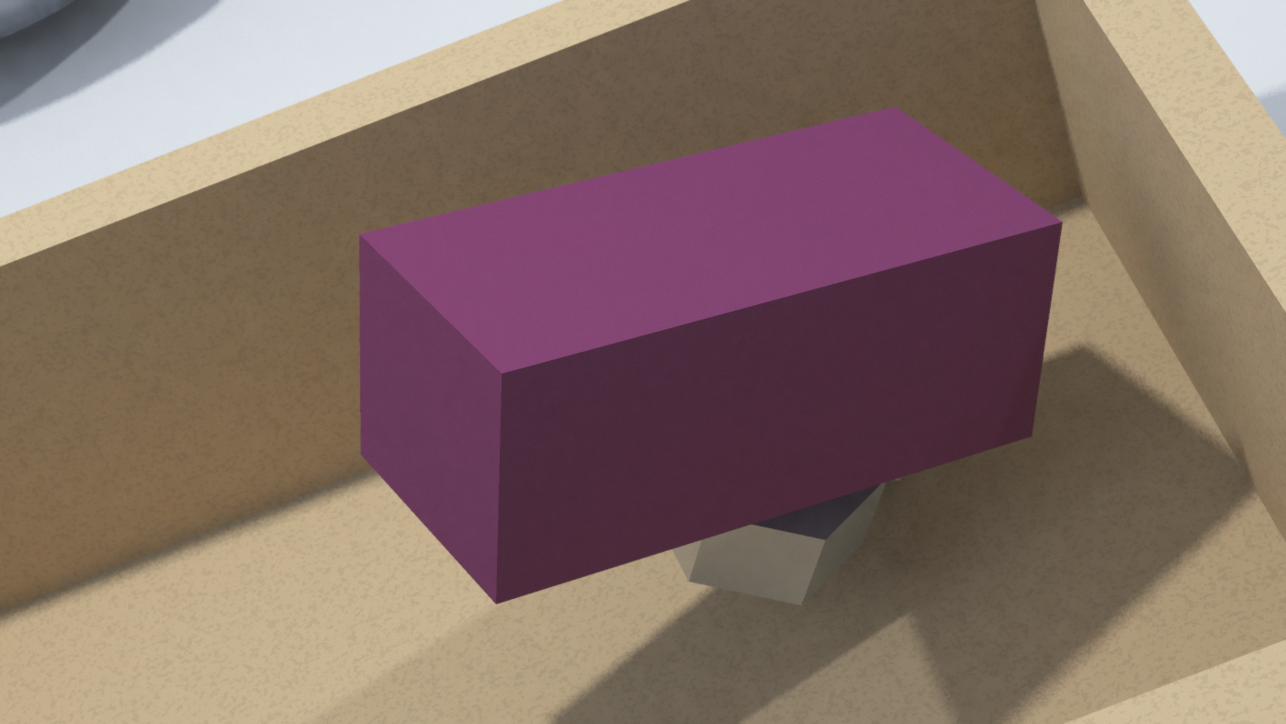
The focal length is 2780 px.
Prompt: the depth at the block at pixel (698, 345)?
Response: 39.3 centimetres

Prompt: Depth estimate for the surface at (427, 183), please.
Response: 47.9 centimetres

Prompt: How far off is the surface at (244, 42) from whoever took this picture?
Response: 63.8 centimetres

